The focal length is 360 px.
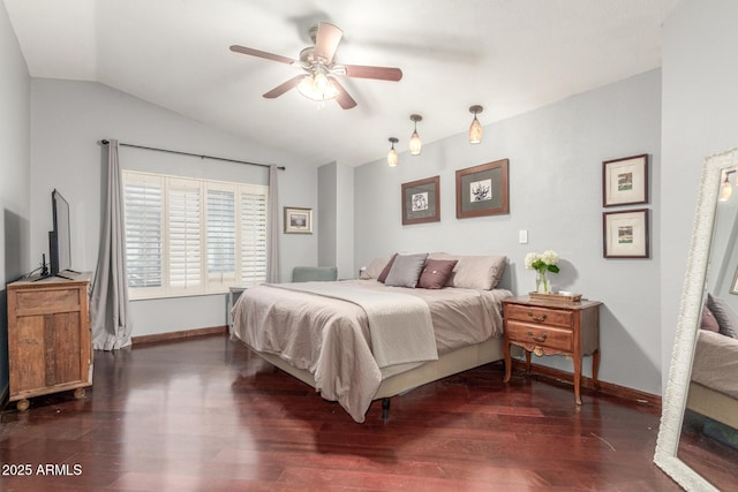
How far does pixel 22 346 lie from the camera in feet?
8.25

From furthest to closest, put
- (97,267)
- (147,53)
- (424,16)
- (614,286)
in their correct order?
1. (97,267)
2. (147,53)
3. (614,286)
4. (424,16)

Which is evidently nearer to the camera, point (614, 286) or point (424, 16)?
point (424, 16)

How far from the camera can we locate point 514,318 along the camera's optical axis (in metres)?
2.93

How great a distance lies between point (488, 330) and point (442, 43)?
2218 mm

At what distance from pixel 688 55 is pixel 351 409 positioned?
2.77m

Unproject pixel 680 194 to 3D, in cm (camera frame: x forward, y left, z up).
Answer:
(206, -177, 29)

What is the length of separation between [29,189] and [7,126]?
120 cm

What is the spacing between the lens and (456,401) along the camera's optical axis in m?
2.65

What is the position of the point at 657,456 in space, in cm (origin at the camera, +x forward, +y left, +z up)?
(183, -146, -106)

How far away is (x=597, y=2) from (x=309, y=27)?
6.07 feet

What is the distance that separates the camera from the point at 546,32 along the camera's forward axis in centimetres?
238

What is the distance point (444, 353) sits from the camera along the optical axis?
2697mm

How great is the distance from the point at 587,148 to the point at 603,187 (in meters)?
0.36

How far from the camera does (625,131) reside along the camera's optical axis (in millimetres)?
2756

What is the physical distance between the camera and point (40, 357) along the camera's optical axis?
257 centimetres

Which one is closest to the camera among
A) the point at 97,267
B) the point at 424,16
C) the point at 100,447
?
the point at 100,447

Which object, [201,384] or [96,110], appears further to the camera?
[96,110]

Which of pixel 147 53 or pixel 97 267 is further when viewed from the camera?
pixel 97 267

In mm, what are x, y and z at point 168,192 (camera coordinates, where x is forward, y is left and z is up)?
(4523, 2487, 659)

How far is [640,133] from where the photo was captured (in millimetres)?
2678

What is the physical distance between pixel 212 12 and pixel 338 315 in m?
2.37

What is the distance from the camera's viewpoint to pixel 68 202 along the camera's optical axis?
13.0 feet
